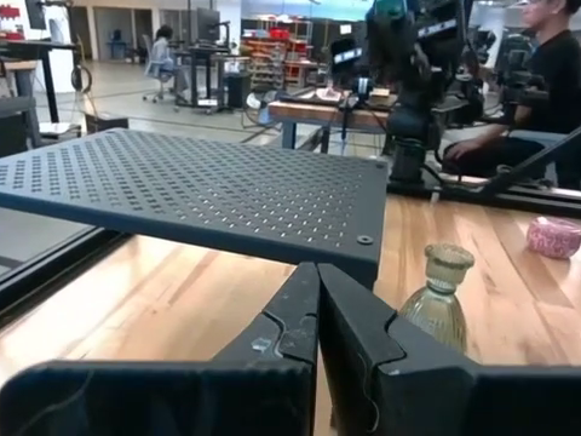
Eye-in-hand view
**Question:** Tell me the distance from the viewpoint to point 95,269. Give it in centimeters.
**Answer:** About 42.0 centimeters.

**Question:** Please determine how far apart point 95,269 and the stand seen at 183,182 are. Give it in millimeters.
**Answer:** That's roughly 195 millimeters.

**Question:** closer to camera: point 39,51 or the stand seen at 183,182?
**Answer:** The stand seen at 183,182 sits closer.

